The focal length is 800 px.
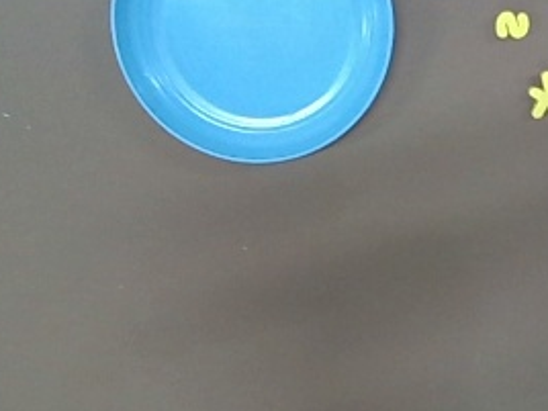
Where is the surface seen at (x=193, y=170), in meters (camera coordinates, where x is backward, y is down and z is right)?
(-0.625, -0.027, -0.060)

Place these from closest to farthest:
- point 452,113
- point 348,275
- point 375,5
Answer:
point 375,5, point 452,113, point 348,275

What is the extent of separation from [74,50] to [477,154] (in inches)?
12.25

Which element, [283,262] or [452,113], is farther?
[283,262]

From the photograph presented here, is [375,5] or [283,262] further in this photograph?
[283,262]

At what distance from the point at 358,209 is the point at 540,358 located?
0.203m

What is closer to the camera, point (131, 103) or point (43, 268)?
point (131, 103)

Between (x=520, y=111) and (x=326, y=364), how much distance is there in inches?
10.32

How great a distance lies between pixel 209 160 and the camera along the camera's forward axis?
621 mm

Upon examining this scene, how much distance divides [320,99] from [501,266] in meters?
0.201

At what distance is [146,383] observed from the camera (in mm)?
684

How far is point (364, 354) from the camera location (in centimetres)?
66.0

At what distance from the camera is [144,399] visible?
689 mm

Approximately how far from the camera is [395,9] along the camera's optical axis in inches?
22.55

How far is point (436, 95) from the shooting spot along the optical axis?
1.935ft

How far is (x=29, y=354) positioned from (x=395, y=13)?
40.2 cm

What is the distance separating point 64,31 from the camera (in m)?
0.602

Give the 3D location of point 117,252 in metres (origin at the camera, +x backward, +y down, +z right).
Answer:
(-0.651, 0.036, -0.120)

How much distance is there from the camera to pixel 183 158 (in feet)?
2.044

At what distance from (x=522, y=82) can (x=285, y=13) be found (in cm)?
18.6

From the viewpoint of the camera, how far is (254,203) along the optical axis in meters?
0.629

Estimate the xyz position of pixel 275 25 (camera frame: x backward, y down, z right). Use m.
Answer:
(-0.578, -0.131, 0.002)

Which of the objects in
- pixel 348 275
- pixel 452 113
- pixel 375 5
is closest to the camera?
pixel 375 5
